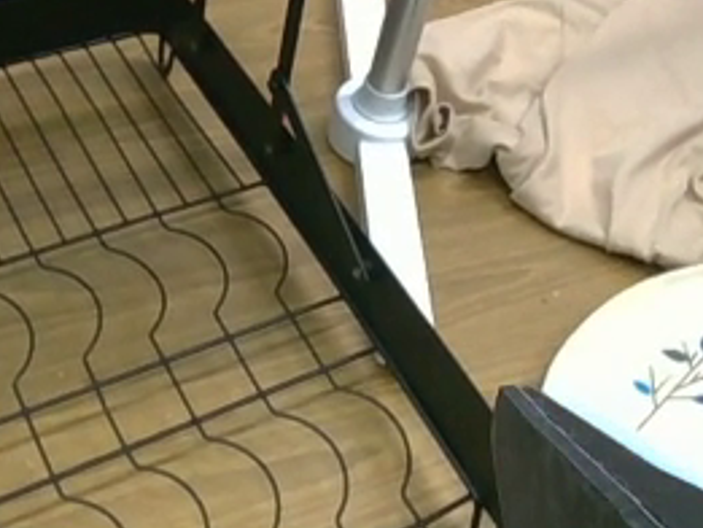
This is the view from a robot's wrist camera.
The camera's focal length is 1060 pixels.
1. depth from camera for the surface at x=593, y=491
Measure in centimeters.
Depth: 10.7 cm.
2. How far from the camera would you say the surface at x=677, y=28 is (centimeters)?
Maybe 74.5 cm.
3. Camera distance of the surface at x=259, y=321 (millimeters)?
Depth: 540 mm.
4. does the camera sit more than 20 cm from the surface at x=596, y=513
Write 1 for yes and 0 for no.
0
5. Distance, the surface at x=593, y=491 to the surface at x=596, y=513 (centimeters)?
Roughly 0.2 cm in a straight line.
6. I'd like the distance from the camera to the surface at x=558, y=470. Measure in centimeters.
About 12.0 cm from the camera.
